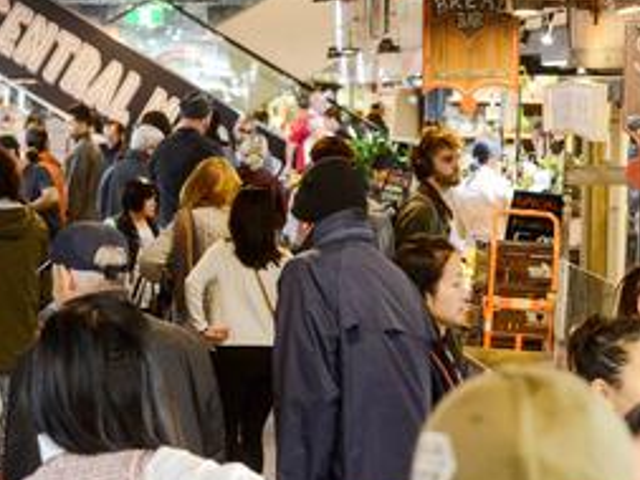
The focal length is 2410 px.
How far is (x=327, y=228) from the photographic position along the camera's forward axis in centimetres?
684

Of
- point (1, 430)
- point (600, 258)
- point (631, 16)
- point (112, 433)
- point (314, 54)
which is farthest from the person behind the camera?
point (314, 54)

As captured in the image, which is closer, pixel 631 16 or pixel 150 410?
pixel 150 410

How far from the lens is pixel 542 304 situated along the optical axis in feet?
51.7

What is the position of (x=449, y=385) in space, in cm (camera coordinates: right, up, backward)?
(36, -41, -682)

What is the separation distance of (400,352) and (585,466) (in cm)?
441

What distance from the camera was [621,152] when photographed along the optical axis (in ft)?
53.4

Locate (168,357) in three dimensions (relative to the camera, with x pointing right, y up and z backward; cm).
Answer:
(-43, -34, -688)

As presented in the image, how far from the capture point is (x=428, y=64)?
20.5 metres

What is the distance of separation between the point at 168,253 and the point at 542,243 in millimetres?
4514

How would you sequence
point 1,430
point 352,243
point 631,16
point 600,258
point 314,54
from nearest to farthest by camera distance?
point 352,243, point 1,430, point 631,16, point 600,258, point 314,54

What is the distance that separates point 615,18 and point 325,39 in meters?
27.5

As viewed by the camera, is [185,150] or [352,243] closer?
[352,243]

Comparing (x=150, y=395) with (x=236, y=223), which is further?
(x=236, y=223)

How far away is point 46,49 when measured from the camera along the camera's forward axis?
99.6 ft

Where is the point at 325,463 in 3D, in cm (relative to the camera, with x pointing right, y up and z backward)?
(1, -61, -655)

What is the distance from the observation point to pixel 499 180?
1766 centimetres

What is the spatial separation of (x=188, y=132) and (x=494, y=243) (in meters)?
2.66

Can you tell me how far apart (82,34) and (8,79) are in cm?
141

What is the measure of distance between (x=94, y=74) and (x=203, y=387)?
2303 cm

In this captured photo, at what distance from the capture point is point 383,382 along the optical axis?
659 centimetres

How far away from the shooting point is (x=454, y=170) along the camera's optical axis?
1260cm

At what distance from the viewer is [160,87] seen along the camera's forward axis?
2937 centimetres
